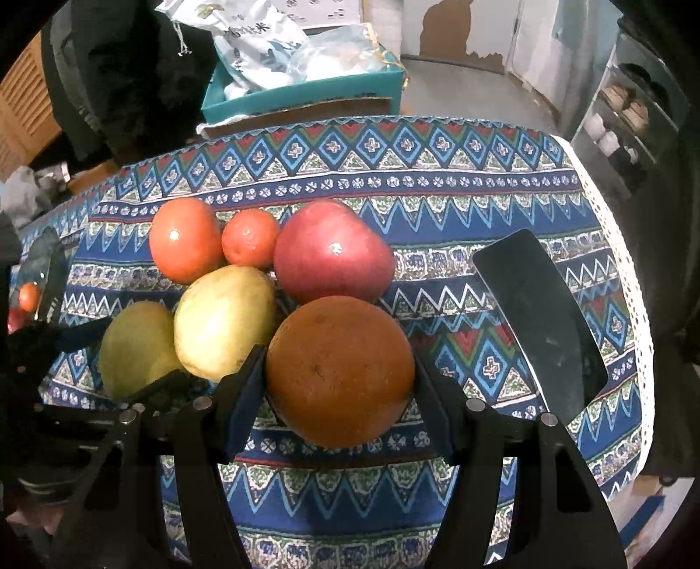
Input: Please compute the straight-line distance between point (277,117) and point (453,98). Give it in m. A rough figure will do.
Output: around 0.97 m
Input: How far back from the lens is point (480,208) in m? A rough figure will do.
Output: around 0.21 m
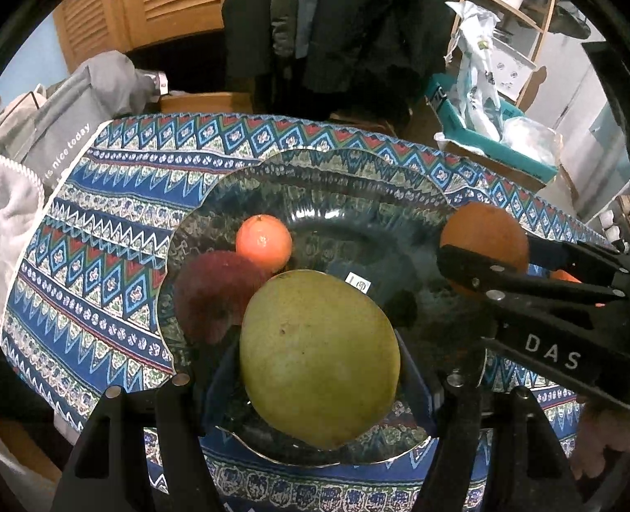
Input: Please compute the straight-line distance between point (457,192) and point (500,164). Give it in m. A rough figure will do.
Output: around 0.32 m
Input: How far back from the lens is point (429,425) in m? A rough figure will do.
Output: around 0.06 m
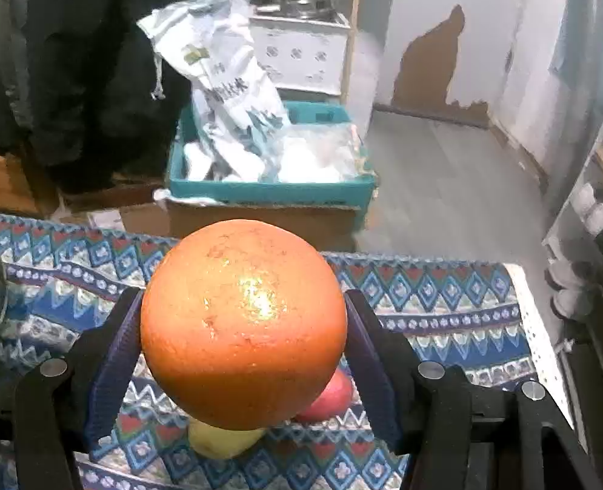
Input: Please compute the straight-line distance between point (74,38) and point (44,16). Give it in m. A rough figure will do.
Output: around 0.07 m
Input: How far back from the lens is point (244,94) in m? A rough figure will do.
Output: around 0.65 m
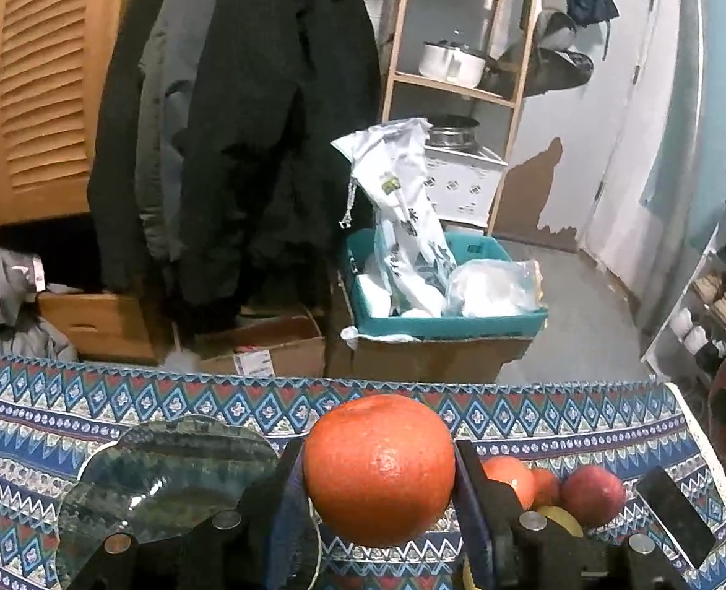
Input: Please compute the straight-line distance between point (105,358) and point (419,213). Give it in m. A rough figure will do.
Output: around 0.83 m
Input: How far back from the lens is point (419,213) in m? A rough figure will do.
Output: around 0.71 m
